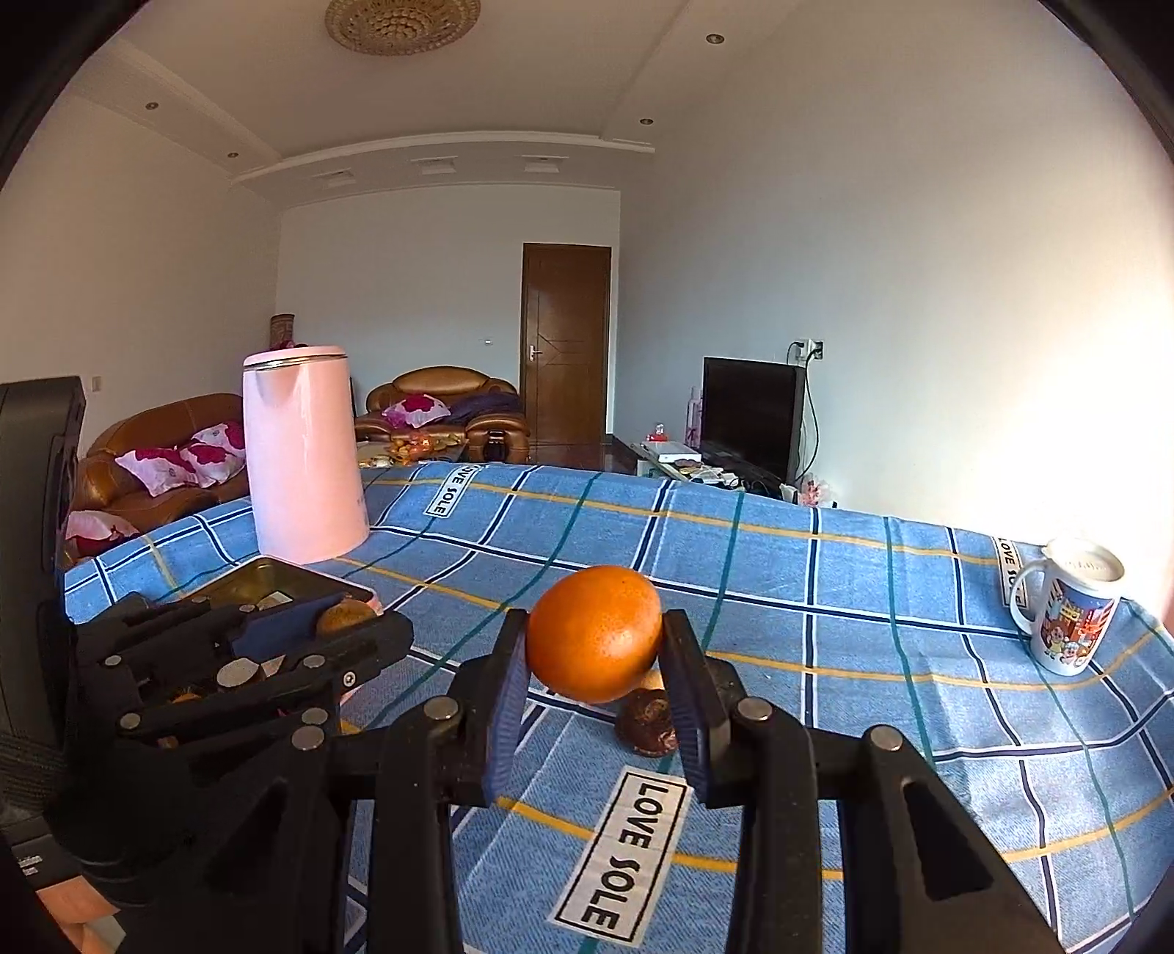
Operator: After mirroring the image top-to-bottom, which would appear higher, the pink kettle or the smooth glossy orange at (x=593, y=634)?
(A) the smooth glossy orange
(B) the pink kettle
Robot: A
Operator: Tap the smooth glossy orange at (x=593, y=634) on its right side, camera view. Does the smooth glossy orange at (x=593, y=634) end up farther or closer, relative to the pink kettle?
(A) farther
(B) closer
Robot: B
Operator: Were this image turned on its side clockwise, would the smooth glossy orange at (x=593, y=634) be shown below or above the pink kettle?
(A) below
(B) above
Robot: A
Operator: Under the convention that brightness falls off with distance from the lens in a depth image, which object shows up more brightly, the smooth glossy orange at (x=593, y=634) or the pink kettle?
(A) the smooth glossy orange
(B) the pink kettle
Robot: A
